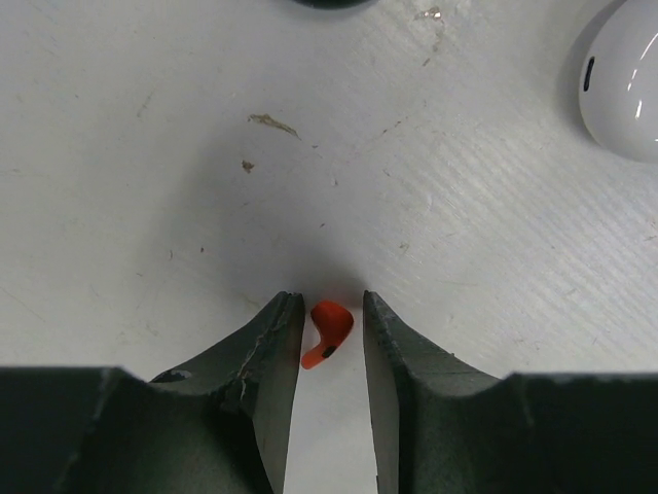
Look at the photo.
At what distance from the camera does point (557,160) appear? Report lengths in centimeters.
It's roughly 12.9 centimeters from the lens.
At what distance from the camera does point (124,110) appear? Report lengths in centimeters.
It's roughly 12.6 centimeters from the lens.
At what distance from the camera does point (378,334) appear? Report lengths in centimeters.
It's roughly 10.0 centimeters from the lens.
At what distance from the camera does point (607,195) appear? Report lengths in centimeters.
It's roughly 13.4 centimeters from the lens.
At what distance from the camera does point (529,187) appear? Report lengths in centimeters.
It's roughly 13.3 centimeters from the lens.
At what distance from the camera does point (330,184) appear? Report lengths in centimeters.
It's roughly 13.4 centimeters from the lens.
